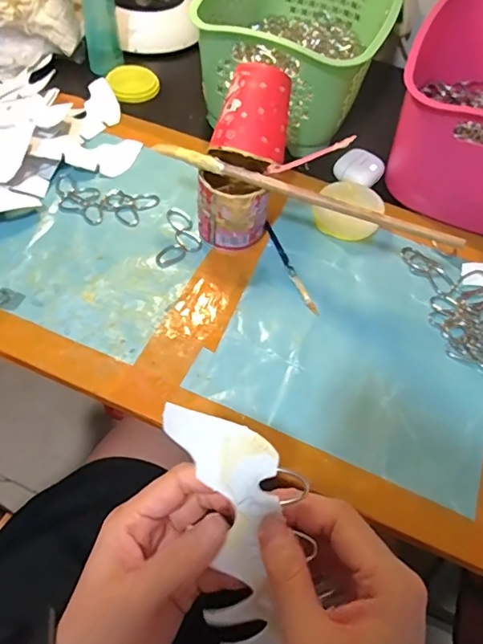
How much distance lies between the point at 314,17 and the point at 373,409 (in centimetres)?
52.2

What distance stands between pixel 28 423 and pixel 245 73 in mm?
988

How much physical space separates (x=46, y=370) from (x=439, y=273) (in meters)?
0.366

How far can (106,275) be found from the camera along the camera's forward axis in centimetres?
44.5

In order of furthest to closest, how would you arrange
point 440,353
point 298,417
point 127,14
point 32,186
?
point 127,14, point 32,186, point 440,353, point 298,417

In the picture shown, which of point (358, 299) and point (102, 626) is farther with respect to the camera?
point (358, 299)

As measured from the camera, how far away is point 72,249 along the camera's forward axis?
46.1 centimetres

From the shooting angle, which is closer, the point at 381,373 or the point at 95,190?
the point at 381,373

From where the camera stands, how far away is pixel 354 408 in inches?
15.32

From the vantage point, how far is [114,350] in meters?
0.406

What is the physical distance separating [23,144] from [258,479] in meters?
0.392

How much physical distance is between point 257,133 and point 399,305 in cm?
19.7

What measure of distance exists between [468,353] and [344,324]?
0.108 metres

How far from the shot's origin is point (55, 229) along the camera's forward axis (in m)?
0.473

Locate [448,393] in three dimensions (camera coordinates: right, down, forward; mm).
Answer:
(170, 59, 405)

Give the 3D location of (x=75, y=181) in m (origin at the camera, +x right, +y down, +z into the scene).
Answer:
(-0.170, -0.143, 0.503)

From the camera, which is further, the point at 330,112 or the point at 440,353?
the point at 330,112

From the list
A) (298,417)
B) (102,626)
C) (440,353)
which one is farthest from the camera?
(440,353)

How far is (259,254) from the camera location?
47.0 centimetres

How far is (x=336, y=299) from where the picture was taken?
448mm

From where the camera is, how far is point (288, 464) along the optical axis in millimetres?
361

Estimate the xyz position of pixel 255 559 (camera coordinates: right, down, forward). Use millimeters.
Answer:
(7, 121, 251)

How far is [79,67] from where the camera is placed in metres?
0.610
